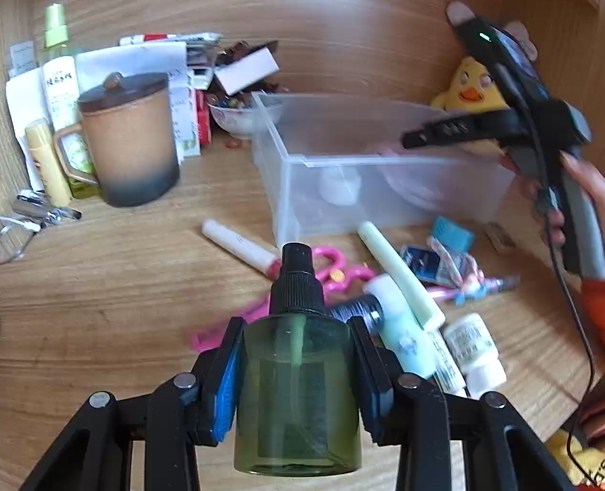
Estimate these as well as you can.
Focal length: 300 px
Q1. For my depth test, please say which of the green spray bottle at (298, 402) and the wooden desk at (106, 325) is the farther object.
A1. the wooden desk

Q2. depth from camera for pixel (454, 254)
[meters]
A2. 0.206 m

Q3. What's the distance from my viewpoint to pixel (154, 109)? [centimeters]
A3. 20.6 cm

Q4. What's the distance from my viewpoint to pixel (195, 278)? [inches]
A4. 7.9 in

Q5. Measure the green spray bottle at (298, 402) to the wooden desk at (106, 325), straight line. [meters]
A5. 0.158 m

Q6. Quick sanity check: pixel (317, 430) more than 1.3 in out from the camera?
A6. yep

